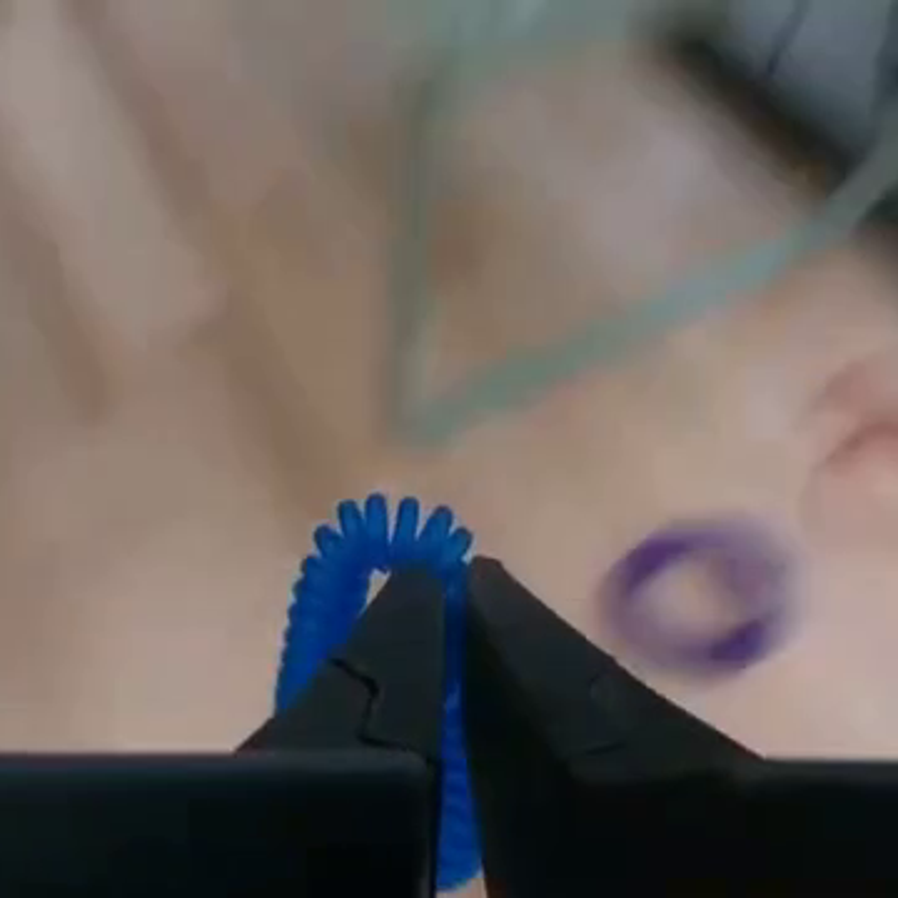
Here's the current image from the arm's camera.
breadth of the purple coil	63 millimetres.
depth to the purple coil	252 millimetres.
